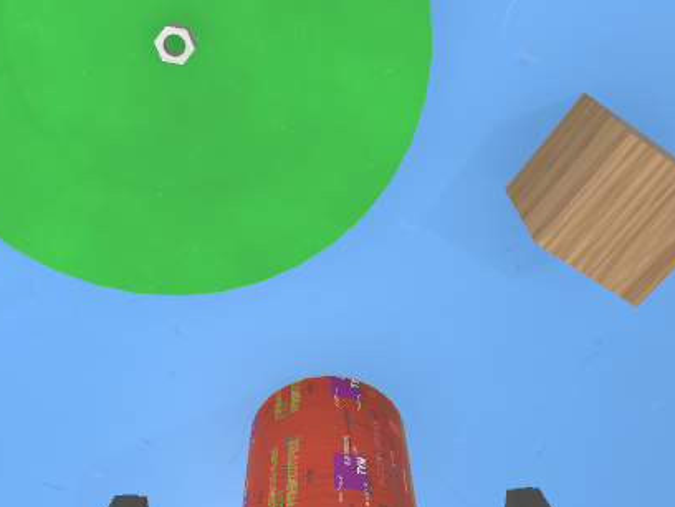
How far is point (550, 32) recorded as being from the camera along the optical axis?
0.933 feet

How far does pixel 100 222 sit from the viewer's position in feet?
0.998

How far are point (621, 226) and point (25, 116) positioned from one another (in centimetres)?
22.5

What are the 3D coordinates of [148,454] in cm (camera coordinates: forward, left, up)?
(37.6, 9.3, -9.9)

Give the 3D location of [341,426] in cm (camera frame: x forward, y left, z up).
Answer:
(32.1, -0.2, -7.2)

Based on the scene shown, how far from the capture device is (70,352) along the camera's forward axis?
347 millimetres

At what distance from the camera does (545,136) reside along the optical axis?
304mm

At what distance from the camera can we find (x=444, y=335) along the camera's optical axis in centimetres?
34.7

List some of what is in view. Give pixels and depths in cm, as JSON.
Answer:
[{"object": "nut", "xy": [167, 52], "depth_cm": 27.5}, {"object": "plate", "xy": [75, 7], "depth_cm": 27.1}, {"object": "cube", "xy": [612, 201], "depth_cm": 26.4}]

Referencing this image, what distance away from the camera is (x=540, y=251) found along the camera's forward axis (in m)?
0.328

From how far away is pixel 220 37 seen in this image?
0.278 meters

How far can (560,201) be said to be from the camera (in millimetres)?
271

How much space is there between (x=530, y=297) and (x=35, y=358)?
22.6 centimetres
